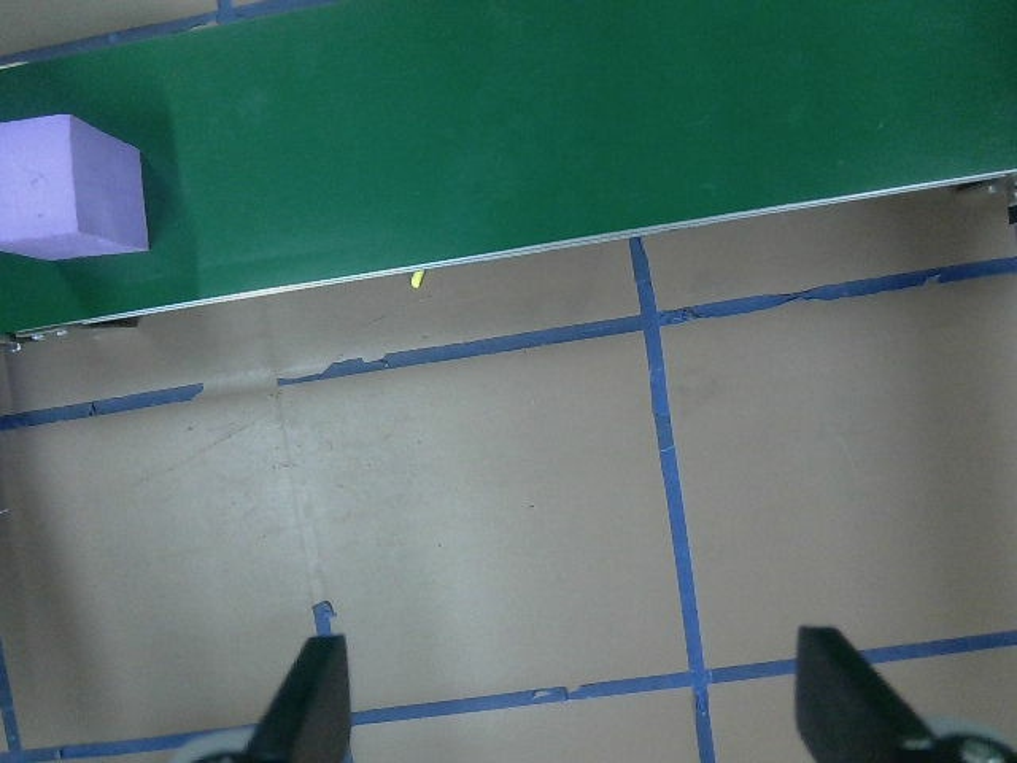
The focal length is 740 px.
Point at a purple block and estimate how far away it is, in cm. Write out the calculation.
Location: (72, 197)
Edges: (61, 114), (75, 257)
Span in the image = √((75 − 61)² + (257 − 114)²) = 144 px
Actual span ≈ 7.5 cm
Depth = focal length × actual span / span in the image = 740 × 7.5 / 144 = 38.5 cm
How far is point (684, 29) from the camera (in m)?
0.40
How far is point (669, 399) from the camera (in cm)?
47.9
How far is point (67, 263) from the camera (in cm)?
41.8
